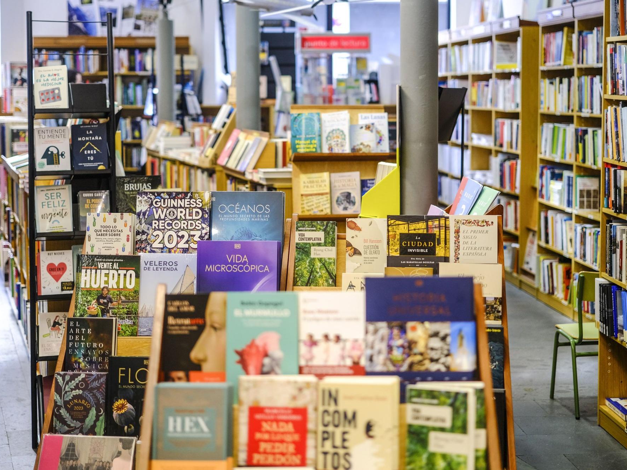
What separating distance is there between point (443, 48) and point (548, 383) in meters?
6.47

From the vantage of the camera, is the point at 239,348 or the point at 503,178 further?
the point at 503,178

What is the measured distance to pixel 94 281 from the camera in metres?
3.15

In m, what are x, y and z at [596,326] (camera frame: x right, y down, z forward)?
(1.64, 0.53, 4.80)

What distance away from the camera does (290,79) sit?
1283cm

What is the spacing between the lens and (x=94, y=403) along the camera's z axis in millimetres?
3083

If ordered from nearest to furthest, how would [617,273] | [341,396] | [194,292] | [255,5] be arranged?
[341,396] < [194,292] < [617,273] < [255,5]

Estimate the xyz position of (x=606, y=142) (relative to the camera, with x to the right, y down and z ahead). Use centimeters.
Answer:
(162, -51, 458)

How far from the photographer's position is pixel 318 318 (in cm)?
205

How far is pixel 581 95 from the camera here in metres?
6.84

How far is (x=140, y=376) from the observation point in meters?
3.02

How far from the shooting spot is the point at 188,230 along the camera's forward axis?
342 cm

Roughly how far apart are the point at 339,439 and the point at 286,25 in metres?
14.0

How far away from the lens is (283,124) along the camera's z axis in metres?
12.5

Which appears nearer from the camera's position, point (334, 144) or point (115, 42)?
point (334, 144)

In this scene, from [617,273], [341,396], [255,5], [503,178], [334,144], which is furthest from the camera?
[503,178]

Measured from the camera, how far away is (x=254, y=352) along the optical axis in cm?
205

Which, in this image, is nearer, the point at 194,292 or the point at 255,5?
the point at 194,292

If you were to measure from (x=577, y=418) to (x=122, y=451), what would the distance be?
9.91 feet

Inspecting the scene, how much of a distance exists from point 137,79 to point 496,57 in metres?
6.82

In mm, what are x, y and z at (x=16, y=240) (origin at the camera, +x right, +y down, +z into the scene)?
(-2519, 49, 7009)

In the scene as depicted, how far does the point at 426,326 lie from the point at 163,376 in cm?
68

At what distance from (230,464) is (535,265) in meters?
6.38
